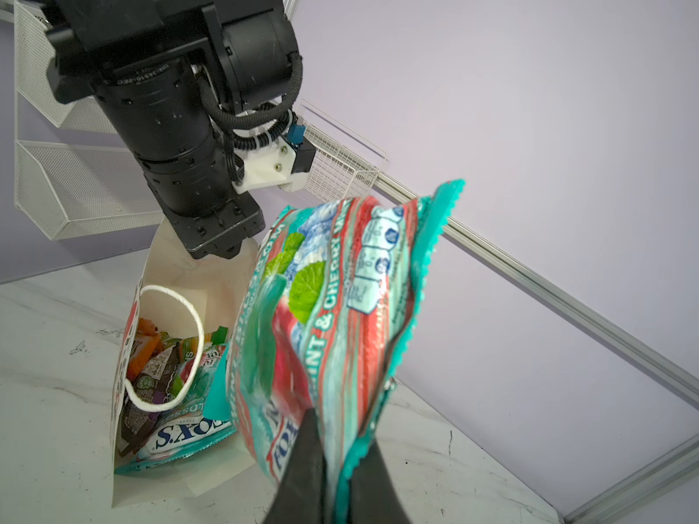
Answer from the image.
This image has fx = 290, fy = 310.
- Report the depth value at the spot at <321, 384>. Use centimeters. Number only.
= 7.6
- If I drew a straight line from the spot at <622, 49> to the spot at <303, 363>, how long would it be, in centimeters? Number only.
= 73.7
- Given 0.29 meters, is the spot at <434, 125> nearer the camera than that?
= no
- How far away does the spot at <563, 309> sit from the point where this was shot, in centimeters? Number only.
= 62.7
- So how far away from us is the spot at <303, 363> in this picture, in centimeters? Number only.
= 8.2
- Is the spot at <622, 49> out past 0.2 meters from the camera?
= yes
